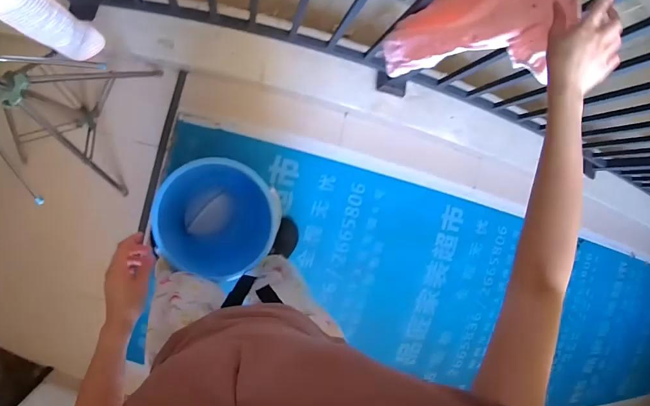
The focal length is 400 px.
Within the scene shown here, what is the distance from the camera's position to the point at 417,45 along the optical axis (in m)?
0.762

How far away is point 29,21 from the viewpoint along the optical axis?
496 mm

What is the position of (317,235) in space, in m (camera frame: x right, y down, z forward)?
(-0.026, 0.111, 1.372)

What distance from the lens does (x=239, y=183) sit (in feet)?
4.183

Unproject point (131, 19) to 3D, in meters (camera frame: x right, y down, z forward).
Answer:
(-0.597, -0.597, 1.071)

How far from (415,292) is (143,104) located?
3.948 ft

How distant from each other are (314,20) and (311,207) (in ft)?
2.099

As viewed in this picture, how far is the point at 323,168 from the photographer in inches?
53.92

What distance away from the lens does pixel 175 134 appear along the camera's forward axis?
4.067ft

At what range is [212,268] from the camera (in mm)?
1097

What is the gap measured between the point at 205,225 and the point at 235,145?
0.957 ft

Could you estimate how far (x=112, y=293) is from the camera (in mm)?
459

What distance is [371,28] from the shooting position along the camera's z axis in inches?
57.66

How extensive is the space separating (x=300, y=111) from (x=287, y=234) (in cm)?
41.1

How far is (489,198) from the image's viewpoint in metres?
1.517

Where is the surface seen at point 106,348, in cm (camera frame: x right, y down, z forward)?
(-26.2, 19.2, 42.4)

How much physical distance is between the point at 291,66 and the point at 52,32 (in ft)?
2.409
